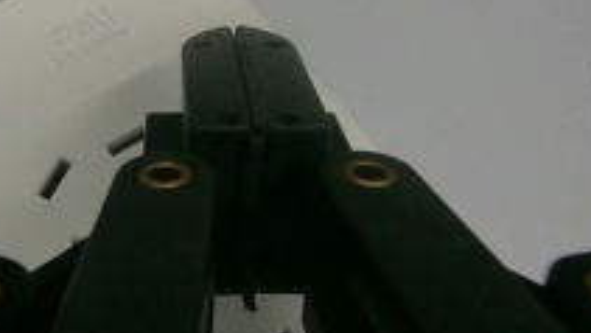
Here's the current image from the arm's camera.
Depth reading at the spot at pixel (460, 158)? (in inches)
6.4 inches
Find the real distance, not the image one, between the spot at pixel (155, 85) and the spot at pixel (460, 158). (in inches)
3.3 inches
Could you figure out which of the spot at pixel (155, 85) and the spot at pixel (477, 211) is farther away?
the spot at pixel (477, 211)
The spot at pixel (147, 74) vs the spot at pixel (519, 1): is the first one nearer the camera?
yes
How far away does the spot at pixel (4, 228) sit from the point where this was shot? (in inches)
3.7 inches
In three-dimensional space, how far apart are the spot at pixel (519, 1) and the spot at pixel (4, 228)? (in inches)
6.3 inches
